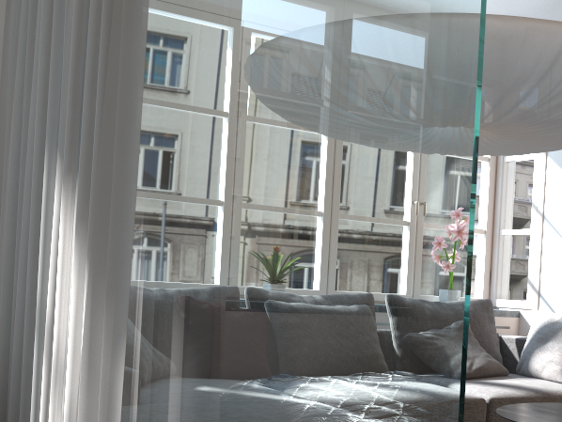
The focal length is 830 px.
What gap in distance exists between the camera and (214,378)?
1653 millimetres

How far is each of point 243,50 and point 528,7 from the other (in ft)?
13.9

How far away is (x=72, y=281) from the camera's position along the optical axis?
2169 mm

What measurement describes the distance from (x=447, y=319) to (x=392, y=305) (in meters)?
0.12

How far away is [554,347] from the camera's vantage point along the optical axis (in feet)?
15.2

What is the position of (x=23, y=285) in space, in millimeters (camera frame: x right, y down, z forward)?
(-824, 243, 2746)

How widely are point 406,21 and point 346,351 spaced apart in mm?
484

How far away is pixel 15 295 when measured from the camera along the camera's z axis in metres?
2.95

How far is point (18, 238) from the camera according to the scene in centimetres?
296

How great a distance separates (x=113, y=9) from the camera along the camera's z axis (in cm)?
212

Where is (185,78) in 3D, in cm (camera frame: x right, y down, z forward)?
(-21, -30, 194)

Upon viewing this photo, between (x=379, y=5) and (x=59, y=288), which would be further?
(x=59, y=288)

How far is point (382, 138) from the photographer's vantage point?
120cm

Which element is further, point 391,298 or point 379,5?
point 379,5

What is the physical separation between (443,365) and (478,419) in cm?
310

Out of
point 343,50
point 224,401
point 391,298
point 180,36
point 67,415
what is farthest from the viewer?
point 67,415

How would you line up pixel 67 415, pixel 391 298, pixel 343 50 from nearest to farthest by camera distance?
pixel 391 298, pixel 343 50, pixel 67 415

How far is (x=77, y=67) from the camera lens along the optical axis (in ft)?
7.74

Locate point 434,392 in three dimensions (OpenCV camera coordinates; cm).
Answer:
(20, 23, 104)

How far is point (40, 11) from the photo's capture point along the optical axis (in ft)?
9.35

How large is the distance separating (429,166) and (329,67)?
0.34 metres

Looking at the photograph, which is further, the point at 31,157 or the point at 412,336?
the point at 31,157

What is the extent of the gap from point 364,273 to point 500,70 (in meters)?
1.26
